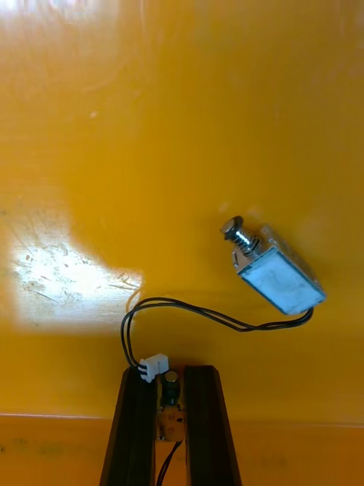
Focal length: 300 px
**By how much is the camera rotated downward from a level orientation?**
Approximately 57°

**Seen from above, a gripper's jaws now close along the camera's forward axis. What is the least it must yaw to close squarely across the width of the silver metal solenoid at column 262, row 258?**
Approximately 41°

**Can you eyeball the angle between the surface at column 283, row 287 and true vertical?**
Approximately 87°

